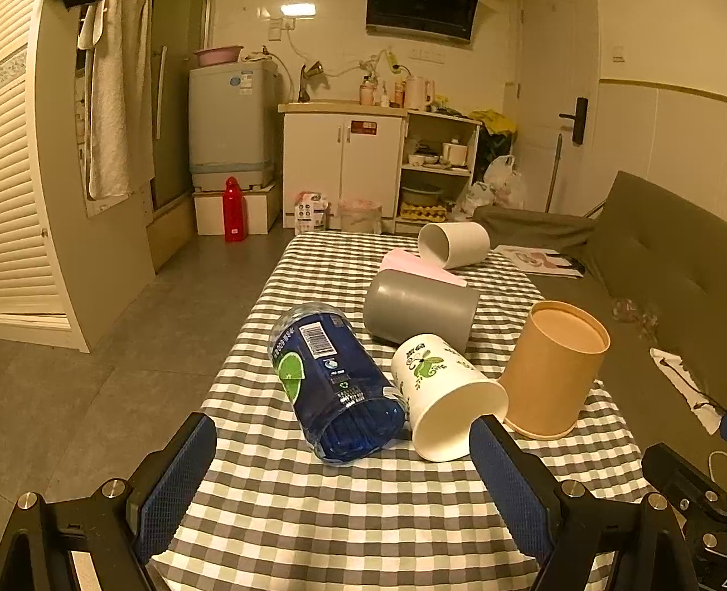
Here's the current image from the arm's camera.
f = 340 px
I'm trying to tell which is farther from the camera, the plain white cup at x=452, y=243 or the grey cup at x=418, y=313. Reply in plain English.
Given the plain white cup at x=452, y=243 and the grey cup at x=418, y=313, the farther one from the lens is the plain white cup.
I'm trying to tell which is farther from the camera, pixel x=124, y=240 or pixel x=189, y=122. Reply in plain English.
Given pixel x=124, y=240 and pixel x=189, y=122, the farther one from the lens is pixel x=189, y=122.
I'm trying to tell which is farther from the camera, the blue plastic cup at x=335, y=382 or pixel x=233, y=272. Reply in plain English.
Given the blue plastic cup at x=335, y=382 and pixel x=233, y=272, the farther one from the lens is pixel x=233, y=272.
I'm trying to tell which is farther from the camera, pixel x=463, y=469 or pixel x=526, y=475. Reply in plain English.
Given pixel x=463, y=469 and pixel x=526, y=475, the farther one from the lens is pixel x=463, y=469.
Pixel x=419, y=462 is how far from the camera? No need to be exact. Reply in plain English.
The distance from the camera to pixel x=419, y=462 is 22 cm.
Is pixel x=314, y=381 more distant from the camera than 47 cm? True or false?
False
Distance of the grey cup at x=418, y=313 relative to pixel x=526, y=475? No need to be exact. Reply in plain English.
Pixel x=526, y=475 and the grey cup at x=418, y=313 sit about 23 cm from each other.
